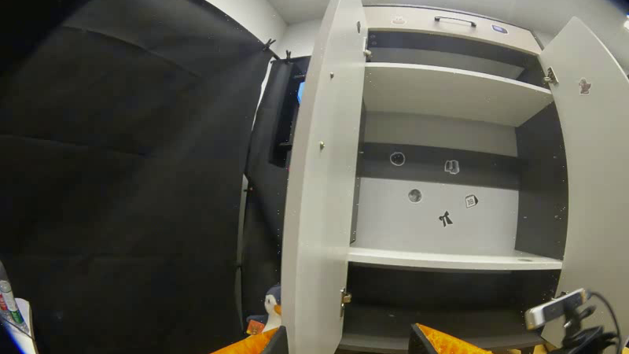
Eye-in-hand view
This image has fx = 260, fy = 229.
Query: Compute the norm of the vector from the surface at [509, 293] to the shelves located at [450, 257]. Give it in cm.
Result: 39.0 centimetres
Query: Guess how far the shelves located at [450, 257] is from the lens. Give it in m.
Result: 0.398 metres
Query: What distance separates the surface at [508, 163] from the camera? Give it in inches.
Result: 25.1 inches
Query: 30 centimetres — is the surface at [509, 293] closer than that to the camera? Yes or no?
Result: no
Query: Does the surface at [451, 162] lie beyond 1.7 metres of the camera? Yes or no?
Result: no
